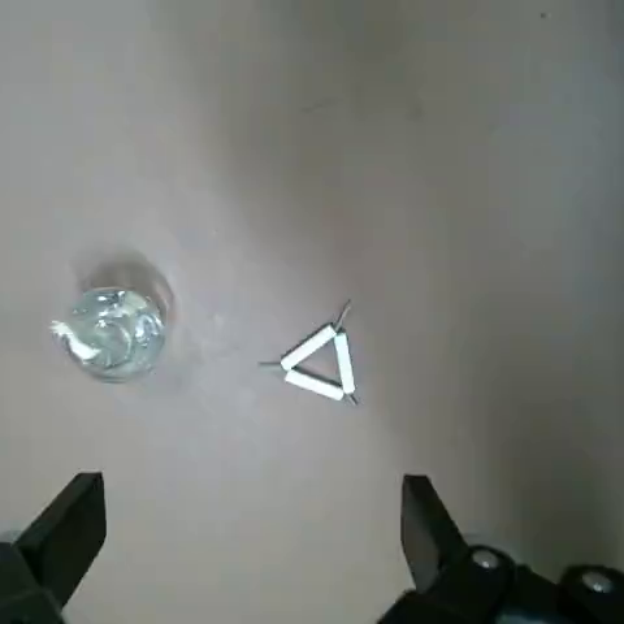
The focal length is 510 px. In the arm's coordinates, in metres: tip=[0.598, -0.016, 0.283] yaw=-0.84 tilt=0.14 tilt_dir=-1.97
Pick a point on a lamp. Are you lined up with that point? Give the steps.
Lamp: at (112, 333)
Going straight down, the gripper lands at: (258, 293)
Error right in the picture ≈ -0.110 m
Error up in the picture ≈ -0.017 m
Picture right, in the arm's axes = (cos(yaw), sin(yaw)) = (cos(-0.84), sin(-0.84)) = (0.667, -0.745)
Picture up, in the arm's axes = (-sin(yaw), cos(yaw)) = (0.745, 0.667)
Move = error right · picture right + error up · picture up = -0.110 · (0.667, -0.745) + (-0.017) · (0.745, 0.667) = (-0.086, 0.071) m
Target = tip + move = (0.598, -0.016) + (-0.086, 0.071) = (0.512, 0.055) m
Distance to move = √((-0.086)² + 0.071²) = 0.112 m
Lined up (within 0.02 m)? 0.112 ≥ 0.02, so no
